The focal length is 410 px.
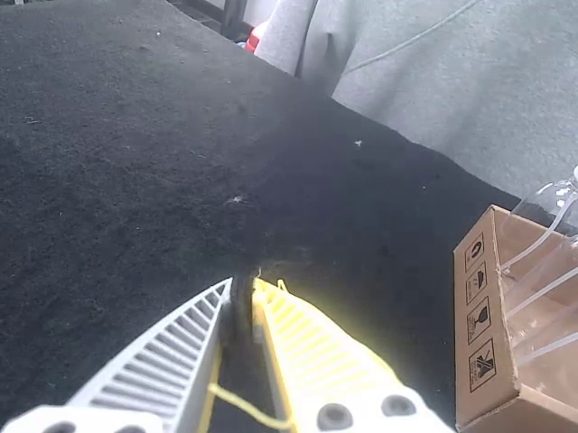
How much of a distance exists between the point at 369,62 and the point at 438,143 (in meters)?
0.164

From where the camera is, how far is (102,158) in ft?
0.885

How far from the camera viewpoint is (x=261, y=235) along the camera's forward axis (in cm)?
26.5

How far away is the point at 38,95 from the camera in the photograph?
0.294 m

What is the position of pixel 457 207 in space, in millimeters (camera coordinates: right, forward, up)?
(153, 353, 6)

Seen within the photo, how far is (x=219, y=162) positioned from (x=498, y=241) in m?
0.214

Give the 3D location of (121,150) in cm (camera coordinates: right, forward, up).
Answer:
(-10.7, 28.0, 4.3)

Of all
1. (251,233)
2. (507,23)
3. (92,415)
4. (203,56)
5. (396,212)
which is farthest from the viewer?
(507,23)

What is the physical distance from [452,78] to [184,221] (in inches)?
19.20

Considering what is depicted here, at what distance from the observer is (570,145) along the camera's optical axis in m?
0.574

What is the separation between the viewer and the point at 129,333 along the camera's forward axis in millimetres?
199

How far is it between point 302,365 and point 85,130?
0.251m

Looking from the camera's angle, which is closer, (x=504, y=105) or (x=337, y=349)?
(x=337, y=349)

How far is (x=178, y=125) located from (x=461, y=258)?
9.12 inches

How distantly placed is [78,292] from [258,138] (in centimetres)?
18.4

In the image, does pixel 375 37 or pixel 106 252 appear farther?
pixel 375 37

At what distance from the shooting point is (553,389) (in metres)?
0.254

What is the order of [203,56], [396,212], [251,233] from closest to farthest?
[251,233] → [396,212] → [203,56]

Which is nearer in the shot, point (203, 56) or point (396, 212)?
point (396, 212)

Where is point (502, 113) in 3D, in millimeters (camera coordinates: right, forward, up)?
(317, 585, 143)

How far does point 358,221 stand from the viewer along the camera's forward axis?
30.3 centimetres

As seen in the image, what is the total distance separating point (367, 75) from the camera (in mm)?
625

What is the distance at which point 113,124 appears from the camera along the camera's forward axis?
0.968 ft
